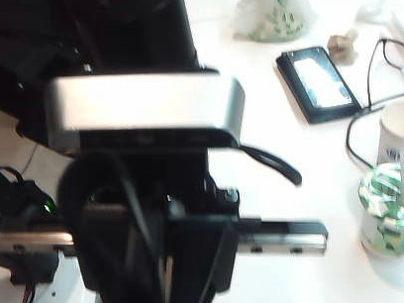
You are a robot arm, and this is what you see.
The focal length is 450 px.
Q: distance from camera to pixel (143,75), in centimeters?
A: Pixel (143,75) sits about 16.6 cm away.
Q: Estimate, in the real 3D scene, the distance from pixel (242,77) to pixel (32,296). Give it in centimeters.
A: That's roughly 50.9 cm.
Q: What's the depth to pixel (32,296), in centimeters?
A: 55.0 cm, roughly.
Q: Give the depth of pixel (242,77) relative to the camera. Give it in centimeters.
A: Its depth is about 82.9 cm.
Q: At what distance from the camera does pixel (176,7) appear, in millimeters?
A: 217 mm or so.
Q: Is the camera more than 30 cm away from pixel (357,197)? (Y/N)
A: Y
